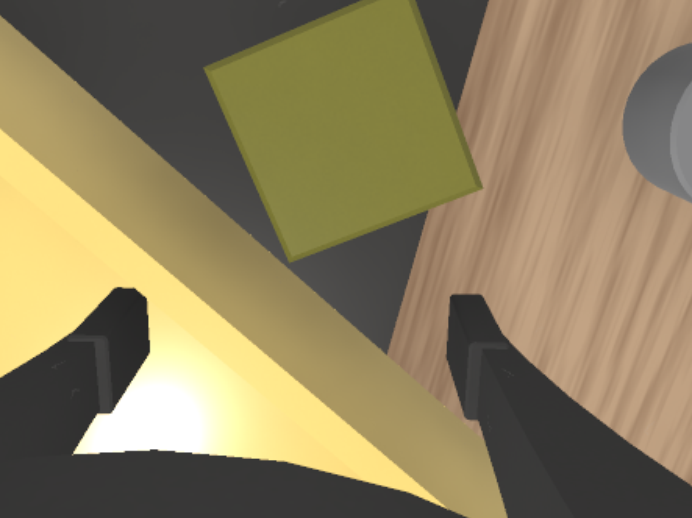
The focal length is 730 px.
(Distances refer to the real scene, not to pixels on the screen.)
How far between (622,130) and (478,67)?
38 millimetres

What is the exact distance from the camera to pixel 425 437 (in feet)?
0.545

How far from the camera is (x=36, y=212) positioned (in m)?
0.182

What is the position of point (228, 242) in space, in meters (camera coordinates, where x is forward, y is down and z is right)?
(0.169, -0.004, -0.027)

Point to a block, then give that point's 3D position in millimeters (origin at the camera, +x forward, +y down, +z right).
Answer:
[346,124], at (136, -25, 0)

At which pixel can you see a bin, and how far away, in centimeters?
(185,275), 13.8 centimeters

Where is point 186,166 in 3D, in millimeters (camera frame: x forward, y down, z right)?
(181, -23, -39)

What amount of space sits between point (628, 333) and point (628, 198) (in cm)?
3.5

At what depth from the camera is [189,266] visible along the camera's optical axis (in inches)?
5.62

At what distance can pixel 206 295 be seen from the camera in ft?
0.453

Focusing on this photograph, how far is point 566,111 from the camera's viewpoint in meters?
0.173

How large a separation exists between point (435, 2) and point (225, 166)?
0.208ft

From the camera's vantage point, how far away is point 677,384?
19.1 centimetres

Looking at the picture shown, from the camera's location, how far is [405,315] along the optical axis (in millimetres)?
189

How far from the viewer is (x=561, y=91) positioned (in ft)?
0.564

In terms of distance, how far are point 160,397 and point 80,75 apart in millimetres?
84
